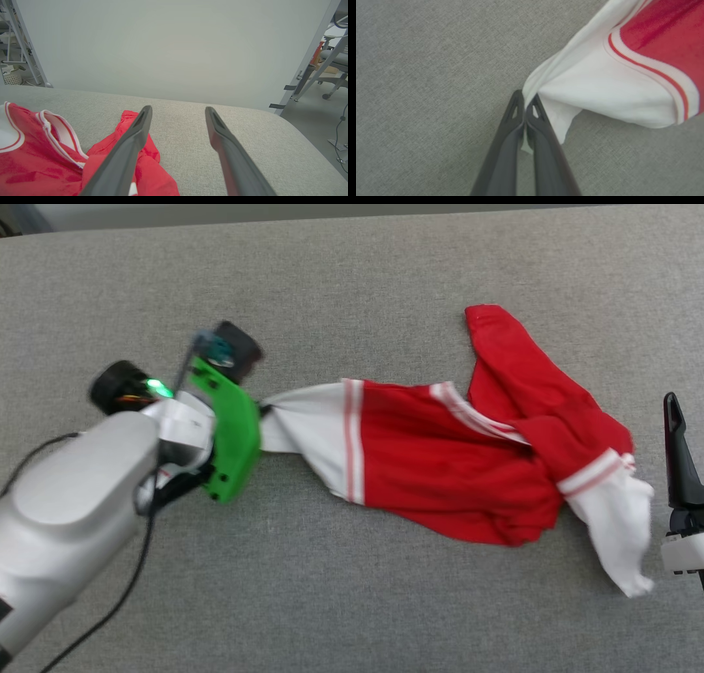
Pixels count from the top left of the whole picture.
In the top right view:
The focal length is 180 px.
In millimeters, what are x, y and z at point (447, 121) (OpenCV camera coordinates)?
(-66, 19, 140)

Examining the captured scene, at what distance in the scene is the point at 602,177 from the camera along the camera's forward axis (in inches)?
5.74

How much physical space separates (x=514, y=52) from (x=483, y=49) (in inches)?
1.04

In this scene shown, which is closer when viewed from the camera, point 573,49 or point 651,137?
point 573,49

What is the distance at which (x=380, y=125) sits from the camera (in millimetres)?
137

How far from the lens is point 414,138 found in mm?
137

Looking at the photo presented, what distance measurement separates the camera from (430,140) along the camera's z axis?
0.138m

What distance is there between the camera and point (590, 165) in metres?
0.145

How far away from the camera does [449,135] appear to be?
0.139 metres

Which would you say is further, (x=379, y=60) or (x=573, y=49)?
(x=379, y=60)

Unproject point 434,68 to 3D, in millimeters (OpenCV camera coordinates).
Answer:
(-79, -24, 143)

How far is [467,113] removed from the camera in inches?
5.54

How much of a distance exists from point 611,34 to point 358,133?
21.6cm

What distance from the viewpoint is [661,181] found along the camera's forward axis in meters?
0.150

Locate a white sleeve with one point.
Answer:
[606, 84]

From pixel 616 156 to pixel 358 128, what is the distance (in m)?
0.210

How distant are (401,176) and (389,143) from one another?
27 mm
